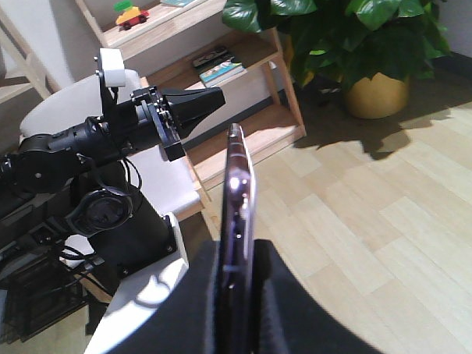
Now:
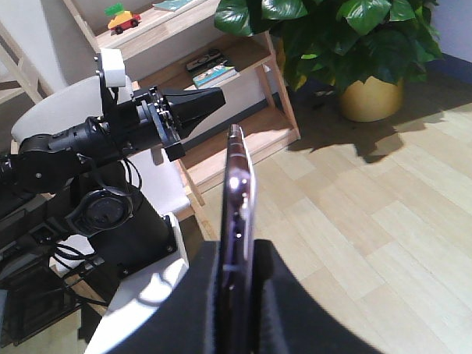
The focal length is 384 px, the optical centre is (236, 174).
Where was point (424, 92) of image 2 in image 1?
[429, 89]
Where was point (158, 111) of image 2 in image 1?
moved
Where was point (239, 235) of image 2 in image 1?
moved
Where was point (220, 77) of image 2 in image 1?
[227, 74]
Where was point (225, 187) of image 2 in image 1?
moved
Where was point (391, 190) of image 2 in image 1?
[398, 186]
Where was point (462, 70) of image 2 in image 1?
[468, 67]
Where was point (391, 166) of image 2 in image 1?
[398, 162]
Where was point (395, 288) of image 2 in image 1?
[405, 283]
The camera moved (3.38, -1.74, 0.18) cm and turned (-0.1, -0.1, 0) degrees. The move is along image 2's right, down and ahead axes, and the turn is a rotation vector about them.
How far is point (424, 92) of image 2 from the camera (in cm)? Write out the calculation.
Same point in image 1: (429, 89)
Lens distortion: small
Without the rotation = (429, 89) rotated by (0.1, 0.1, 0) degrees = (430, 88)
Disparity in x = 430 − 424 = 6 px, too small to triangulate
Depth by eye ≈ 187.8 cm
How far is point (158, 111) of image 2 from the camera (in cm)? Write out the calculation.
Same point in image 1: it moved, so can't triangulate
Depth by eye ≈ 42.6 cm
